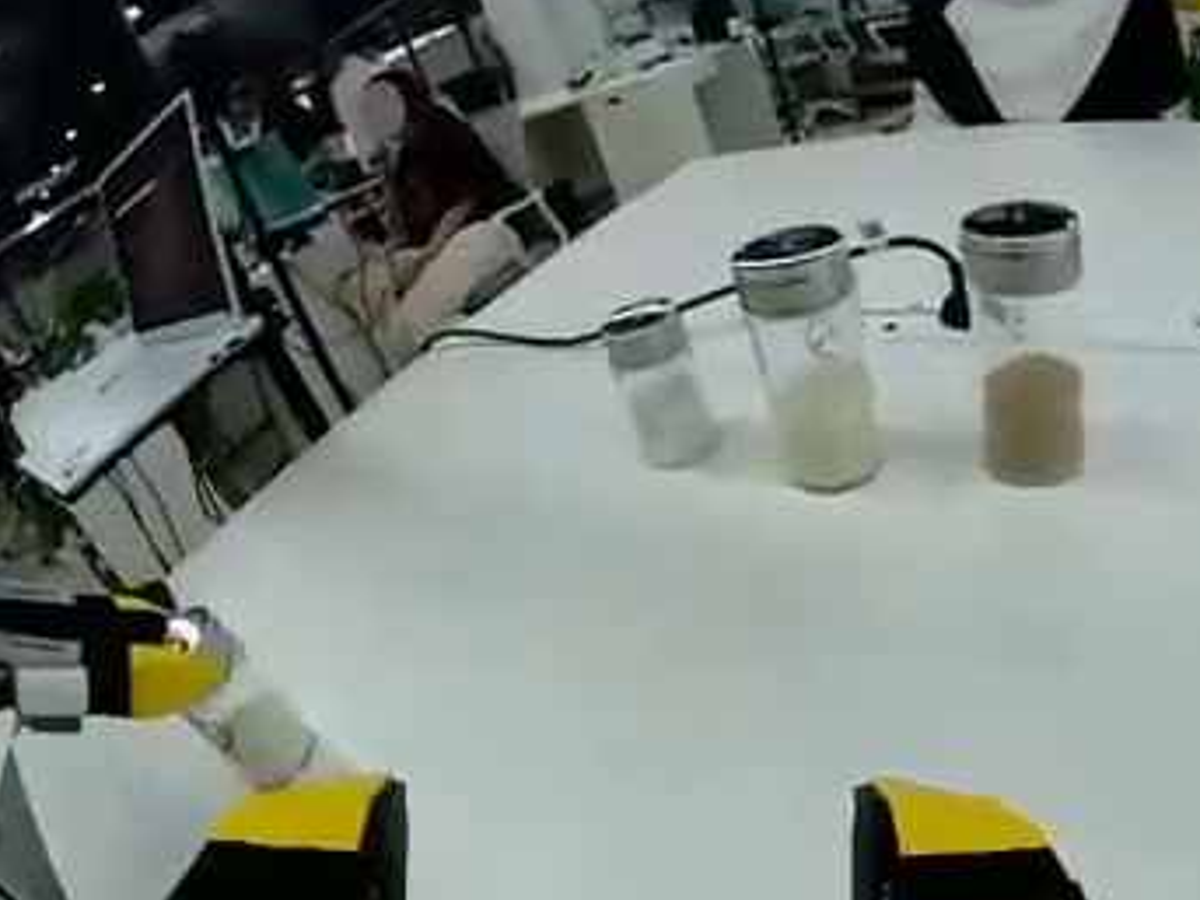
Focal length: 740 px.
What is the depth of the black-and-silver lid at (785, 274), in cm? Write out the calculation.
Real size ≈ 5.1 cm
Edge pixels: (736, 287), (848, 259)
Size in the image = √((848 − 736)² + (287 − 259)²) = 115 px
Distance from the camera = focal length × real size / size in the image = 740 × 5.1 / 115 = 32.8 cm
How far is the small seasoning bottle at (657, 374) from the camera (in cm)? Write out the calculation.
Real size ≈ 9.4 cm
Edge pixels: (633, 303), (687, 462)
Size in the image = √((687 − 633)² + (462 − 303)²) = 168 px
Distance from the camera = focal length × real size / size in the image = 740 × 9.4 / 168 = 41.4 cm
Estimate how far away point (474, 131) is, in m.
2.203
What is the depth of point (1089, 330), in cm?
39.3
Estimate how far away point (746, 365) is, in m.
0.497
